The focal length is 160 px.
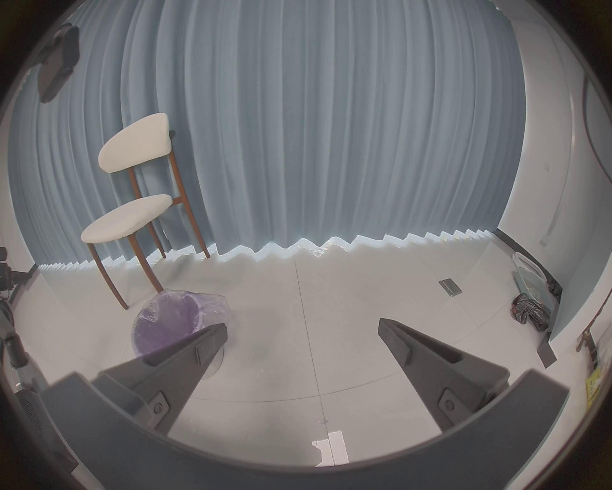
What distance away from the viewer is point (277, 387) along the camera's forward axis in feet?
1.354

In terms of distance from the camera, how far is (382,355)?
0.488m

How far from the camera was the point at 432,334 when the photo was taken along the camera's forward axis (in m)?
0.528

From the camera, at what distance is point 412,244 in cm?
105.6

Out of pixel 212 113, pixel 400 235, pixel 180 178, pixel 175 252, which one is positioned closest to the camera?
pixel 212 113

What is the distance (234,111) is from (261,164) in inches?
10.87

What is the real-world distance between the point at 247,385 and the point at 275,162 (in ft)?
2.850

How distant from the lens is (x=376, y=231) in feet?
3.400

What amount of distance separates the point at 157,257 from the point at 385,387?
4.516ft

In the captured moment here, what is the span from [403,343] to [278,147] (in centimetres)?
76.4

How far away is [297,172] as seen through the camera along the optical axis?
780 millimetres

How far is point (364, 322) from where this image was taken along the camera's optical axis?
607mm

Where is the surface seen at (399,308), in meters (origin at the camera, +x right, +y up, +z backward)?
(0.421, -0.284, -0.648)

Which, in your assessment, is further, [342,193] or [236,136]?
[342,193]

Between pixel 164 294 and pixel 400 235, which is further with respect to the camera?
pixel 400 235

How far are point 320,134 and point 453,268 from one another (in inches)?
43.84

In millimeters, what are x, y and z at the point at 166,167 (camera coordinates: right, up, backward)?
(-756, 418, -685)

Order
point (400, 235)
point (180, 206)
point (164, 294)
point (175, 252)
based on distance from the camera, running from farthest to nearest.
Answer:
point (400, 235) > point (175, 252) > point (180, 206) > point (164, 294)

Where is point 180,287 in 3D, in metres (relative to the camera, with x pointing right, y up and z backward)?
(-0.648, -0.220, -0.719)

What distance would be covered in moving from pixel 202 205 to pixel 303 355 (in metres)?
0.876

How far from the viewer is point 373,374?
0.438 metres

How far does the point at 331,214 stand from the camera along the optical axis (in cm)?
92.3

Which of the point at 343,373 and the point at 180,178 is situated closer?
the point at 343,373
